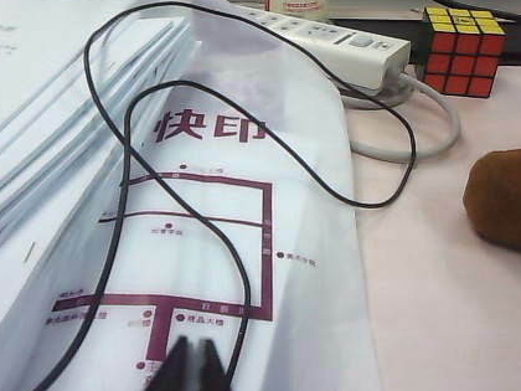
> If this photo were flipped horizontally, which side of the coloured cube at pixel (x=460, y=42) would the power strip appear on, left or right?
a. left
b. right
b. right
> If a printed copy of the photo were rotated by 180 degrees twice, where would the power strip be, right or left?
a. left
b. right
b. right
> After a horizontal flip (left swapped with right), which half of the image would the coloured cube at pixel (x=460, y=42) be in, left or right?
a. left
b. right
a. left
